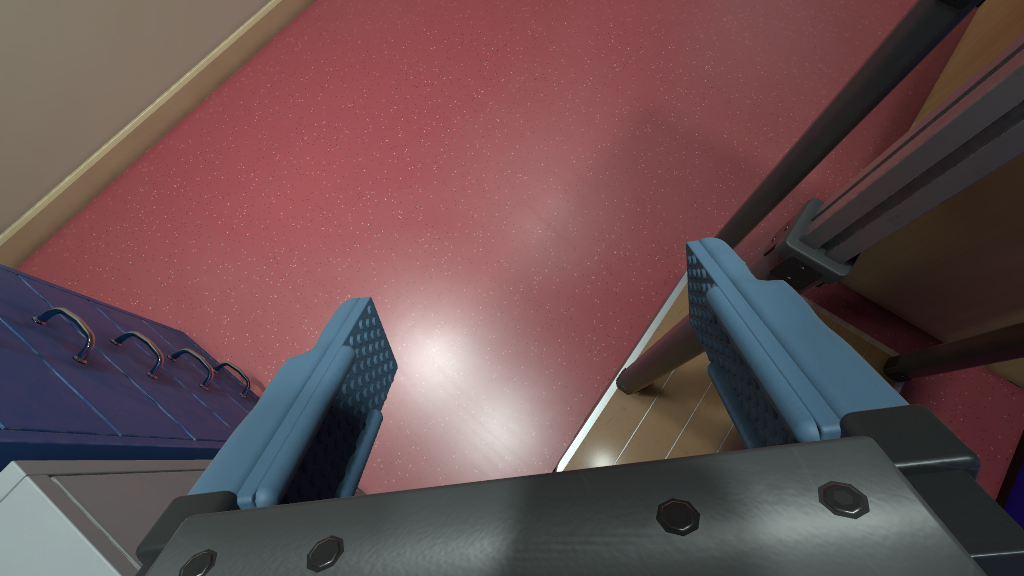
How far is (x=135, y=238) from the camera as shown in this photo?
153.3 centimetres

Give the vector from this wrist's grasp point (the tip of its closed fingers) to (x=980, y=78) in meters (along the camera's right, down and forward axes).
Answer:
(0.242, -0.117, 0.107)

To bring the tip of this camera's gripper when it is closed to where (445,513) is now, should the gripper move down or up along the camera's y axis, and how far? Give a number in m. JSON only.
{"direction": "down", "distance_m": 0.022}

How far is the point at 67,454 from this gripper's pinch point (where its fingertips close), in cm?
71.8

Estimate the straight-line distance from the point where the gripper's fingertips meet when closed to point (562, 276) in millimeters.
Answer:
1313

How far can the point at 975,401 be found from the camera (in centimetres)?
131.4

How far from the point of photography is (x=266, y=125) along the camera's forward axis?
166.1 cm

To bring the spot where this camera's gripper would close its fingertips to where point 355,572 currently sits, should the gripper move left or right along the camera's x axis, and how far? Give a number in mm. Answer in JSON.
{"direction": "left", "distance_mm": 24}

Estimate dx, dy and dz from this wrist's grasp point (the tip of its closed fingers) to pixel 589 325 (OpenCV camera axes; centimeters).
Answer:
(21.6, 10.1, 125.4)

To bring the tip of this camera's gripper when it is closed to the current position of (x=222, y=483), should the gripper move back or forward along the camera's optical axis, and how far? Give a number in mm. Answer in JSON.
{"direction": "back", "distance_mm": 63}

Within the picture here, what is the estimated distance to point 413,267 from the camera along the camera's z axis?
1.479 metres

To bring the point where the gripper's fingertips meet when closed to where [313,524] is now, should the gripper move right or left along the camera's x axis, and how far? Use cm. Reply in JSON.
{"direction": "left", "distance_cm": 3.2}

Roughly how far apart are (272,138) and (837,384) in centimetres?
185.4

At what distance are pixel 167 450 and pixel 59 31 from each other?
124.8 cm

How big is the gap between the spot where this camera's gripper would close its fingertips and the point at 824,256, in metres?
0.357

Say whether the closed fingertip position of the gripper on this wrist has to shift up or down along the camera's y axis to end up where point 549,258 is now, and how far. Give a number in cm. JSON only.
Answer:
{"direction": "up", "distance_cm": 9.5}

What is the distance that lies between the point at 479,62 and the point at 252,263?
1.012m

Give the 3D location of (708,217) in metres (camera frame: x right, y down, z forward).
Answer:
(0.603, -0.216, 1.510)

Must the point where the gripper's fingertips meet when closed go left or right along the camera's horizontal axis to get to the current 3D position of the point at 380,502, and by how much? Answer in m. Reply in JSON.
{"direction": "left", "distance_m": 0.024}

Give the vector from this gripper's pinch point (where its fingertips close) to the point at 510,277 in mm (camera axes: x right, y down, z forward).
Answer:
(-10, -38, 1308)
